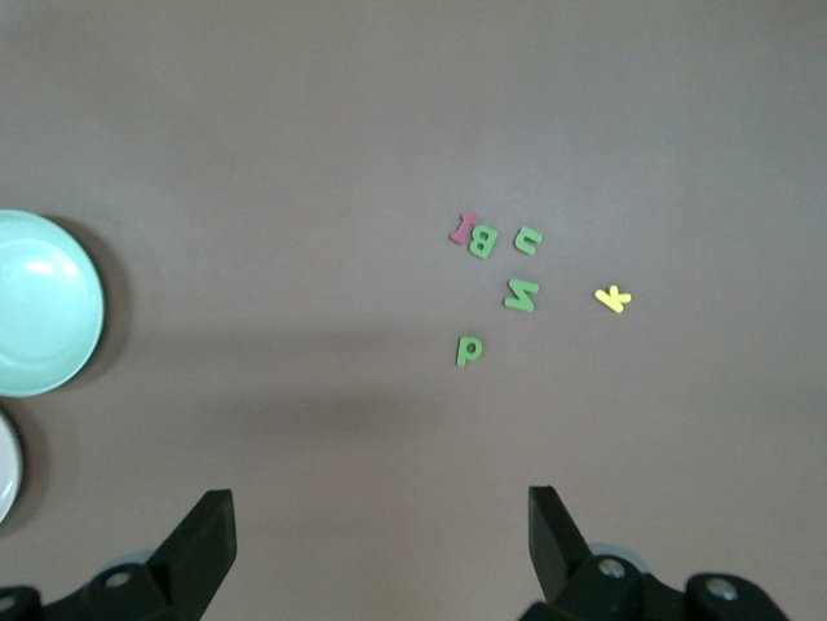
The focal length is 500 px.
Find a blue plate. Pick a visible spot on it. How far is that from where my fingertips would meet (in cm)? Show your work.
Where the fingertips would meet: at (383, 494), depth ≈ 16.4 cm
Blue plate: at (49, 283), depth ≈ 54.6 cm
Forward = object depth - fingertip depth = 54.6 - 16.4 = 38.2 cm
Right of the fingertips ≈ -39.3 cm
Down from the fingertips ≈ -9.1 cm
Distance = √(forward² + right² + down²) = √(38.2² + (-39.3)² + (-9.1)²) = 55.6 cm
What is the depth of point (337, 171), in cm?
53.0
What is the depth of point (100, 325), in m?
0.526
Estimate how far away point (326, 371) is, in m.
0.549
